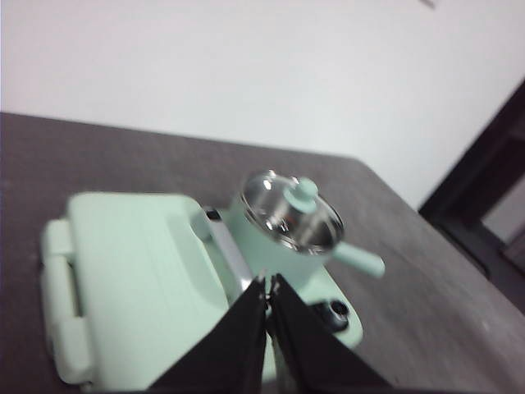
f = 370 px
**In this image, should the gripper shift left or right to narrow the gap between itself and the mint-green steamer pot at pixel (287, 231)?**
Right.

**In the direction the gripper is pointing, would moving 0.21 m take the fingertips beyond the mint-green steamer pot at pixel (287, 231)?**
No.

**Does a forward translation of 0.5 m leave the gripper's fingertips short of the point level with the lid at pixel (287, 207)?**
No.

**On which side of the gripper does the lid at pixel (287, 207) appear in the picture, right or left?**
Right.

